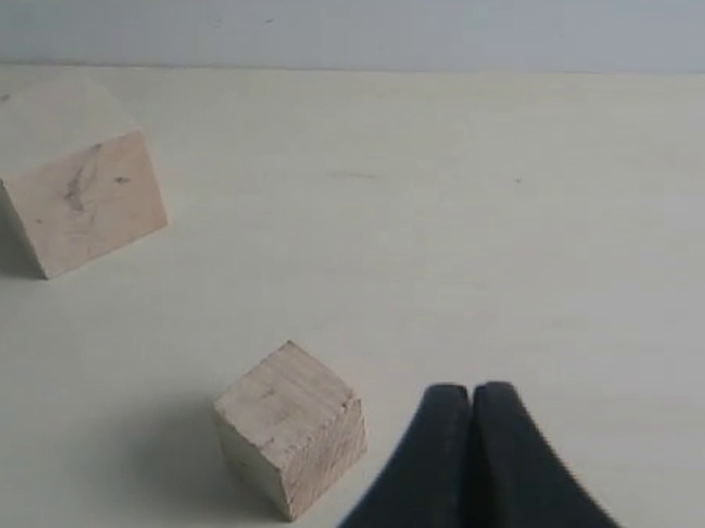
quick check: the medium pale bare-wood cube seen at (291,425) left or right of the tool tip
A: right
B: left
B
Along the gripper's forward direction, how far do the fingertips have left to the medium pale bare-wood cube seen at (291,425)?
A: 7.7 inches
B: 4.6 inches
A
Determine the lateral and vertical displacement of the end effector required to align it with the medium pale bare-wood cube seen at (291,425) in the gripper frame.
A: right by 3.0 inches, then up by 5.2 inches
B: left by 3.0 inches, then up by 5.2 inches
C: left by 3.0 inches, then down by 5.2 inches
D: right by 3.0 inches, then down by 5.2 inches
C
